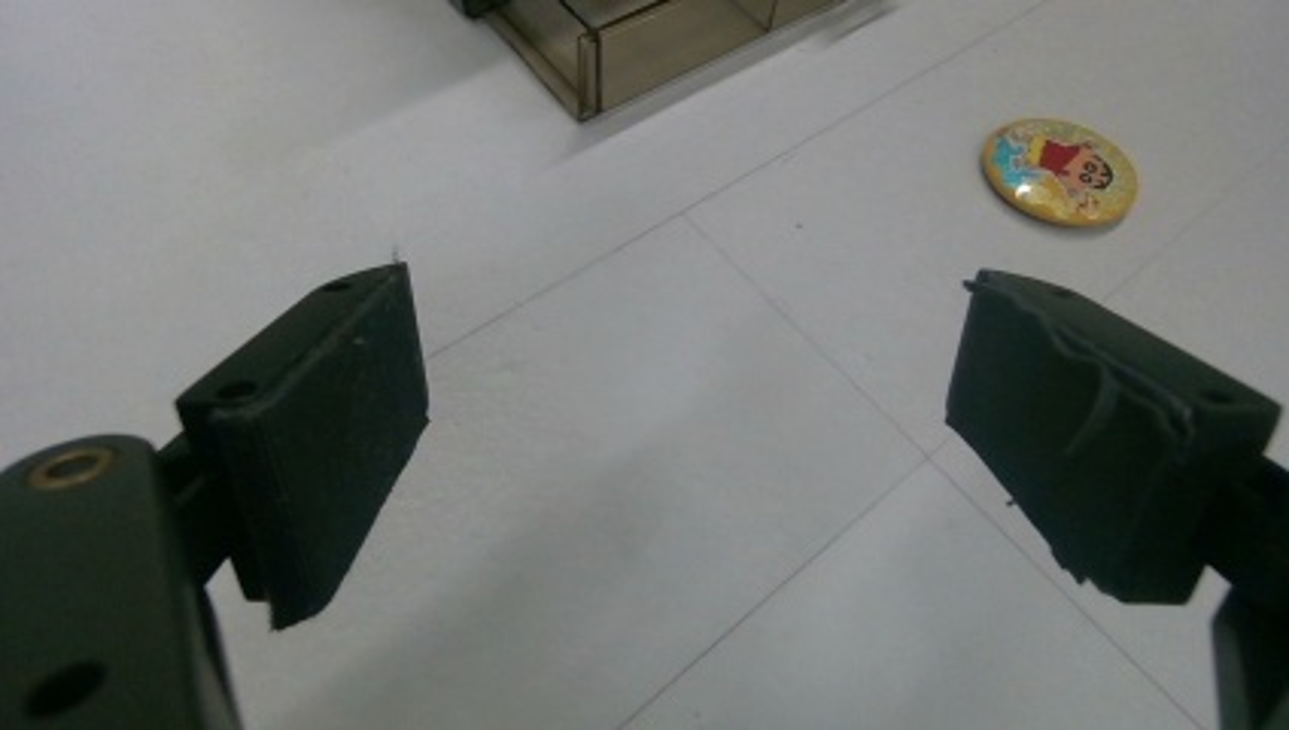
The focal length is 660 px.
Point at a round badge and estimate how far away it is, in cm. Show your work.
Pixel: (1059, 171)
Endpoints: (986, 171), (1135, 171)
Size in the image = 1135 - 986 = 149 px
Physical size ≈ 4.4 cm
Depth = focal length * physical size / size in the image = 660 * 4.4 / 149 = 19.5 cm
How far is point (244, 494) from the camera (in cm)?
6.6
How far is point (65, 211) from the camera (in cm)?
17.9
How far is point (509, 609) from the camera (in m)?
0.134
